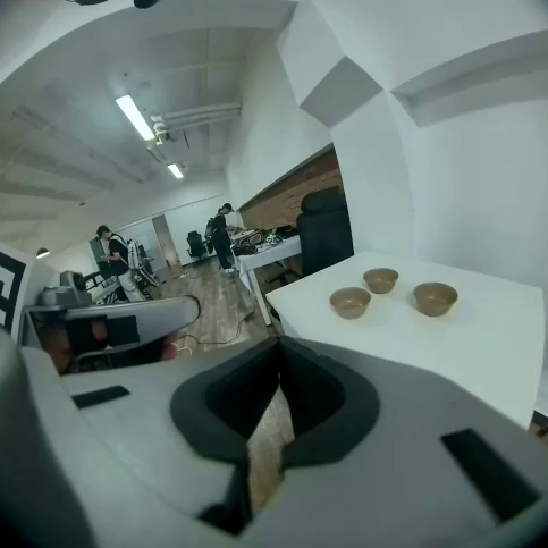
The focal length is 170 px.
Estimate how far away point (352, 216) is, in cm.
93.0
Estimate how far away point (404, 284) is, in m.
0.500
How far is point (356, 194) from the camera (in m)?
0.836
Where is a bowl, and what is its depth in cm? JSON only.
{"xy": [350, 303], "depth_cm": 47.0}
